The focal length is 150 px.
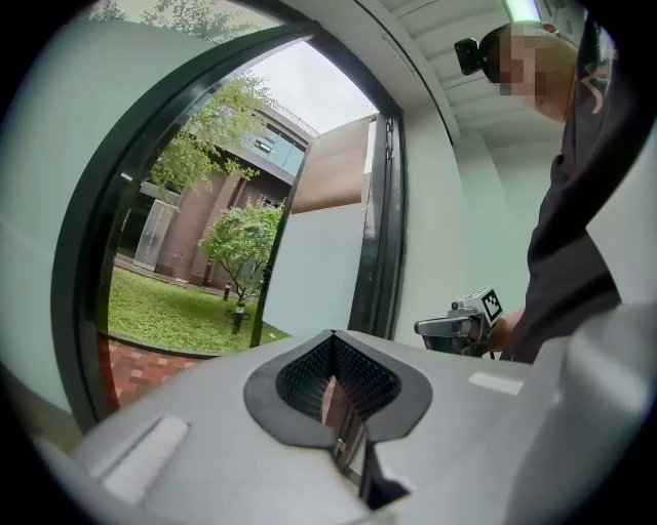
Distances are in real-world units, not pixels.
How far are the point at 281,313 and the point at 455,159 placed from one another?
4.593ft

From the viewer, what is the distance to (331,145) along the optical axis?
1138mm

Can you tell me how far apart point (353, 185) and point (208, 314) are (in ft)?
11.339

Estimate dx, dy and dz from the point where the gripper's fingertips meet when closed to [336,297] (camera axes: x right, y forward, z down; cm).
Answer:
(2.2, 64.5, 13.3)

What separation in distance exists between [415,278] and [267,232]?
3.001 meters

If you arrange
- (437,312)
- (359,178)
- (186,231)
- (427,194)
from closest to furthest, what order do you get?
(437,312) → (427,194) → (359,178) → (186,231)

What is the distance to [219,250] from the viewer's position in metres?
2.735

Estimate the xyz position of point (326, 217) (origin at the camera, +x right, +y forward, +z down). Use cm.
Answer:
(-2.0, 92.9, -26.1)

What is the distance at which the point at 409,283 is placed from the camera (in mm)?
686

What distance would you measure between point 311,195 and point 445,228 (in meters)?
0.863

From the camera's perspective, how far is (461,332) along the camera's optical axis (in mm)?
223

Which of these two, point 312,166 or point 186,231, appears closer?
point 312,166

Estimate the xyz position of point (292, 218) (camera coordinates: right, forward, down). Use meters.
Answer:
(-0.282, 1.105, -0.307)

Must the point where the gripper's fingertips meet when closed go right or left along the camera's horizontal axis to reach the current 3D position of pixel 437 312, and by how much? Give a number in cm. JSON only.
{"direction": "right", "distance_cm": 46.3}

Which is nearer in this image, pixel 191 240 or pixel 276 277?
pixel 276 277

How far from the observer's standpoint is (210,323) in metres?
2.211

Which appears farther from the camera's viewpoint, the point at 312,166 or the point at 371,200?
the point at 312,166

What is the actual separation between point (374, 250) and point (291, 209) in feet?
2.468

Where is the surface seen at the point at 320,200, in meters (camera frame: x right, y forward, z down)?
(-0.063, 0.995, -0.402)

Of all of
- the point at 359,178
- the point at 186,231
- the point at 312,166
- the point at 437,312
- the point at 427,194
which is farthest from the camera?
the point at 186,231

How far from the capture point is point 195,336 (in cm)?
161.5

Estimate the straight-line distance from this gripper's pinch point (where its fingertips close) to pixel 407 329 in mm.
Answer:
682

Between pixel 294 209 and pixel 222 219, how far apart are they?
2.775m

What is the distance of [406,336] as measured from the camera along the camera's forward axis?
2.063 ft

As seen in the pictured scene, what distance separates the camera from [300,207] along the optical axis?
3.574 ft

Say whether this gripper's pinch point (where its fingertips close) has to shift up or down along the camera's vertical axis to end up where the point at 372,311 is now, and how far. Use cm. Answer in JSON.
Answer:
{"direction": "down", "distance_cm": 17.6}

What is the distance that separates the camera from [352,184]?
0.893m
